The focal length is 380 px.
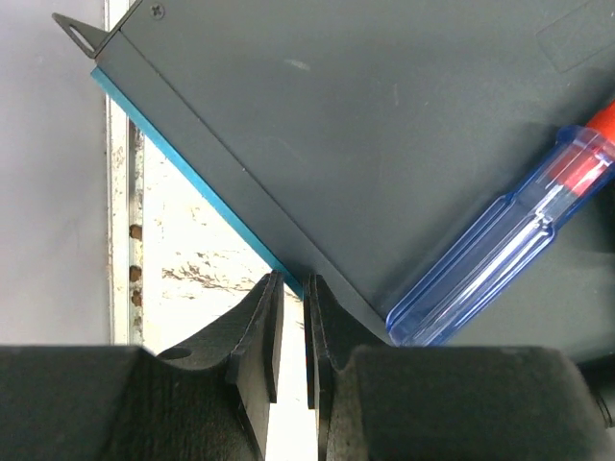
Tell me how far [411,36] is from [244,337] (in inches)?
4.36

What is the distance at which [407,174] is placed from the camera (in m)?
0.138

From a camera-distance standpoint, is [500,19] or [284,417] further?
[284,417]

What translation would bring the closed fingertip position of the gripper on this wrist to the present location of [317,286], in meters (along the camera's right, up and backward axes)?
(0.009, 0.002, 0.025)

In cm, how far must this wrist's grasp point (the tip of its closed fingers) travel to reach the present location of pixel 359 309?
2.9

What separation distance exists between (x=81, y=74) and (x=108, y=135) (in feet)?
0.129

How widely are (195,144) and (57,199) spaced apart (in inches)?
4.42

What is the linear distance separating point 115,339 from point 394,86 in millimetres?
232

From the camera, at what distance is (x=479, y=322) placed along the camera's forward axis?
151mm

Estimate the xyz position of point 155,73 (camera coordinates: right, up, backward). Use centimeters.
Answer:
(-5.6, 5.9, -13.5)

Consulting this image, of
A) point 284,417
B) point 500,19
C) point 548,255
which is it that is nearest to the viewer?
point 500,19

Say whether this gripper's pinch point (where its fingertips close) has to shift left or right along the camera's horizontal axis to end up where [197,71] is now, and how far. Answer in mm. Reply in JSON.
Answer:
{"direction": "left", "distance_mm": 34}

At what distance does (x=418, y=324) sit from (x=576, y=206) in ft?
0.213

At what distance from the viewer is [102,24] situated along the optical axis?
0.212 m

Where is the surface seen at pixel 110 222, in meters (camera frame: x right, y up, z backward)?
(-0.134, 0.009, -0.251)

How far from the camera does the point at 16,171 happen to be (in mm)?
172

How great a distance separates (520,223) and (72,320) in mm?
247

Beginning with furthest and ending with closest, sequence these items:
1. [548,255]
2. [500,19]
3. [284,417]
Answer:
[284,417] > [548,255] > [500,19]

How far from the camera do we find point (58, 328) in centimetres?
21.7

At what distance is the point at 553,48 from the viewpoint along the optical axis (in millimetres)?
123

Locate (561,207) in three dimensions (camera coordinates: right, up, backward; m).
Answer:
(0.081, 0.009, -0.121)

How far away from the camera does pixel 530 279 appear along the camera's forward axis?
0.476ft

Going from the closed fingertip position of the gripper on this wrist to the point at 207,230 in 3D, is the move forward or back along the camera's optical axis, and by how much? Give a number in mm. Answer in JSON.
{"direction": "forward", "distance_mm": 46}

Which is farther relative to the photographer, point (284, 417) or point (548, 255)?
point (284, 417)

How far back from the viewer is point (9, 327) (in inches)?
7.15

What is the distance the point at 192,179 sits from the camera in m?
0.145
